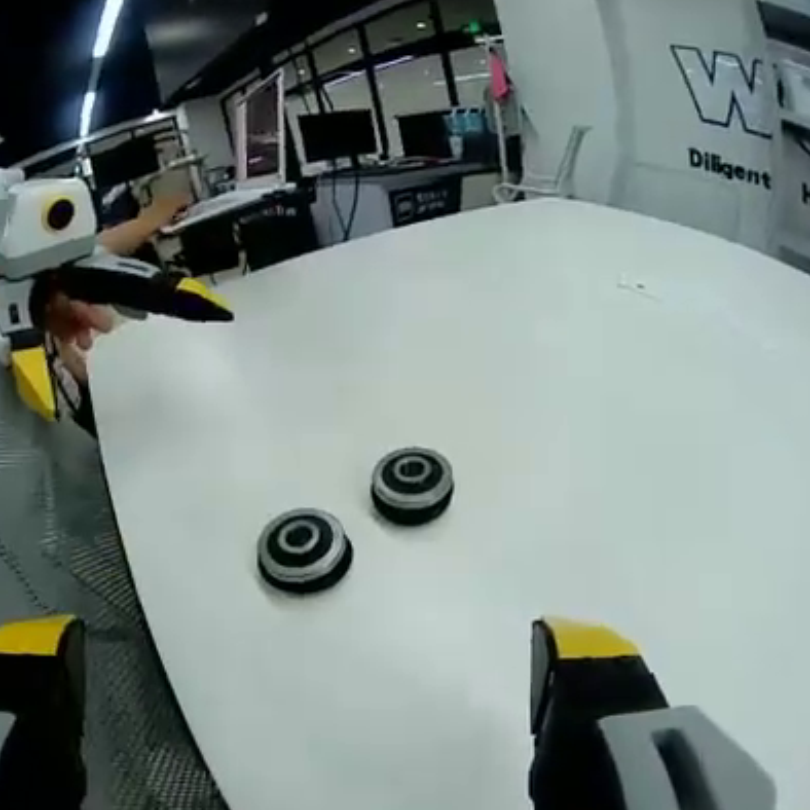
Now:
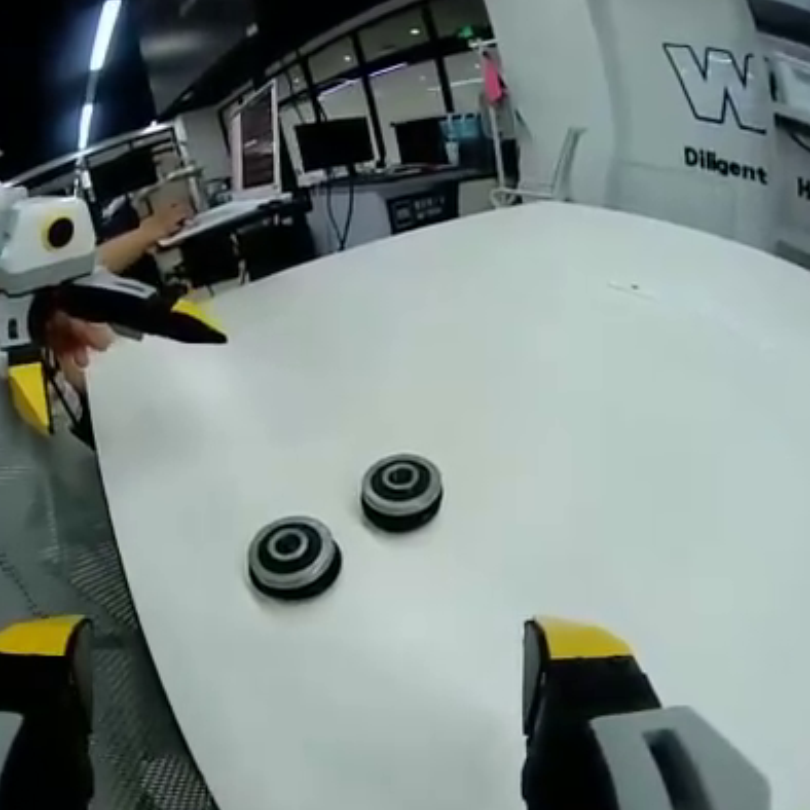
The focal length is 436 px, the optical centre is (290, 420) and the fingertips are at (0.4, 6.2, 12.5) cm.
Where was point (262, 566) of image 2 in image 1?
[271, 558]
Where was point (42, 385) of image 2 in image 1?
[46, 370]
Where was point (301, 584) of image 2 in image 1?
[312, 578]
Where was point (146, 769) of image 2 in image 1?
[150, 764]
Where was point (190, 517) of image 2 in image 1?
[195, 505]
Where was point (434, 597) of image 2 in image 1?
[445, 592]
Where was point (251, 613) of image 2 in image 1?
[260, 606]
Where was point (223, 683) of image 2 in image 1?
[230, 677]
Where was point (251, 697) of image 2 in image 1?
[260, 693]
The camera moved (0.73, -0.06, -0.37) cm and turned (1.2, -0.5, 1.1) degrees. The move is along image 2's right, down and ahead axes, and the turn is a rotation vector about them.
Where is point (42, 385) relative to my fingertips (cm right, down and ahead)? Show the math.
Match in image 1: (46, 370)
Lens distortion: too large to triangulate
Depth by eye ≈ 23.9 cm
Right of the camera ≈ -15.4 cm
Down from the camera ≈ -2.2 cm
Offset = (right, down, depth) - fingertips = (-15.4, -2.2, 23.9) - (0.4, 6.2, 12.5) = (-15.8, -8.4, 11.4) cm
Between the fingers? no
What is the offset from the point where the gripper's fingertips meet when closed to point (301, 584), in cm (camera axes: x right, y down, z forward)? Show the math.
Match in image 1: (312, 578)
Lens distortion: small
Corrected for the turn = (312, 578) rotated by (-1.2, 0.5, -1.1) degrees = (319, 588)
Disparity in x = 319 - 301 = 18 px
Pixels from centre = 319 - 290 = 29 px
Depth = (focal length · move right - pixels from centre · move ahead) / disparity = (436 · 0.73 - 29 · (-0.37)) / 18 = (318.28 - (-10.73)) / 18 = 329.01 / 18 = 18.3 cm
Right of the camera ≈ 0.5 cm
Down from the camera ≈ 7.2 cm
Offset = (right, down, depth) - fingertips = (0.5, 7.2, 18.3) - (0.4, 6.2, 12.5) = (0.1, 1.0, 5.8) cm
Between the fingers? no
